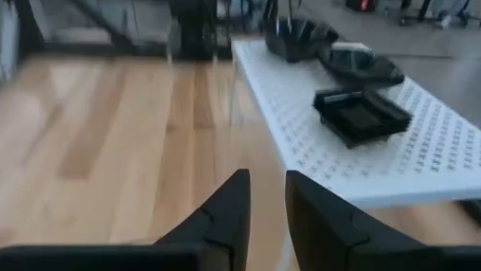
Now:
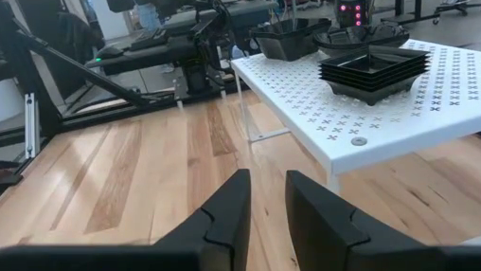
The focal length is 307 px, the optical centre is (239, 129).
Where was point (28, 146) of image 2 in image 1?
[3, 62]
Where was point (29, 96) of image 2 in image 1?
[9, 4]
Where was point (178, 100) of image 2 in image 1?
[168, 54]
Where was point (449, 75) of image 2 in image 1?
[423, 134]
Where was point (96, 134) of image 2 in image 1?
[77, 67]
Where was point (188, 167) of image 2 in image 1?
[167, 133]
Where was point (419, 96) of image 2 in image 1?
[392, 150]
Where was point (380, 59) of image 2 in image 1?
[369, 103]
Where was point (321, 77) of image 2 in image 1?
[313, 105]
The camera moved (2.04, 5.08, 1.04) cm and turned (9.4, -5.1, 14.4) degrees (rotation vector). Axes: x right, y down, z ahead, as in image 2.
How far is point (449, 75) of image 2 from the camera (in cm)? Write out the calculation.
Same point in image 1: (423, 134)
Lens distortion: small
Without the rotation = (423, 134) rotated by (-9.4, 5.1, -14.4) degrees = (464, 133)
Disparity in y = 133 - 75 = 58 px
Pixels from centre = 133 - 129 = 4 px
Depth = (focal length × move down - pixels from centre × move ahead) / disparity = (307 × 5.08 - 4 × 1.04) / 58 = (1559.56 - 4.16) / 58 = 1555.4 / 58 = 26.8 cm
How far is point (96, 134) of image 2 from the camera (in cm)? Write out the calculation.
Same point in image 1: (77, 67)
Lens distortion: small
Without the rotation = (77, 67) rotated by (-9.4, 5.1, -14.4) degrees = (108, 156)
Disparity in y = 156 - 134 = 22 px
Pixels from centre = 156 - 129 = 27 px
Depth = (focal length × move down - pixels from centre × move ahead) / disparity = (307 × 5.08 - 27 × 1.04) / 22 = (1559.56 - 28.08) / 22 = 1531.48 / 22 = 69.6 cm
